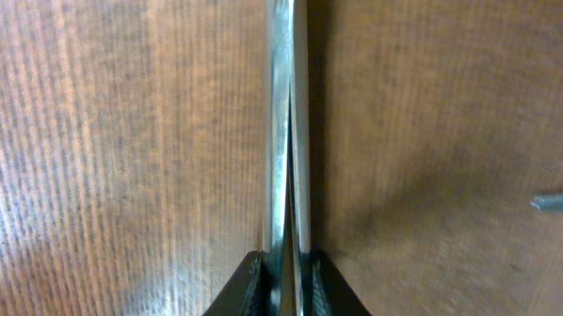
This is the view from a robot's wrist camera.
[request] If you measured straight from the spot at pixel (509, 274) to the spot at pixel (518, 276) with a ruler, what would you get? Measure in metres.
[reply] 0.003 m
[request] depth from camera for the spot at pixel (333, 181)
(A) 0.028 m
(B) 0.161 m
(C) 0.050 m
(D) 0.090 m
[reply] (D) 0.090 m
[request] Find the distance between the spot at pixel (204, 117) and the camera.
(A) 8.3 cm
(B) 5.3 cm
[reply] (A) 8.3 cm
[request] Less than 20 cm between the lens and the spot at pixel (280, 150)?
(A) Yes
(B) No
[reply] (A) Yes
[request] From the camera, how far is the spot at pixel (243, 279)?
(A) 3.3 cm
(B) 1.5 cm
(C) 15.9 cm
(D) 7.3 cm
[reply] (D) 7.3 cm
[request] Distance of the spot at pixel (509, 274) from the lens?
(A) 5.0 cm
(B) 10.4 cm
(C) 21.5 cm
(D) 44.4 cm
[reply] (B) 10.4 cm
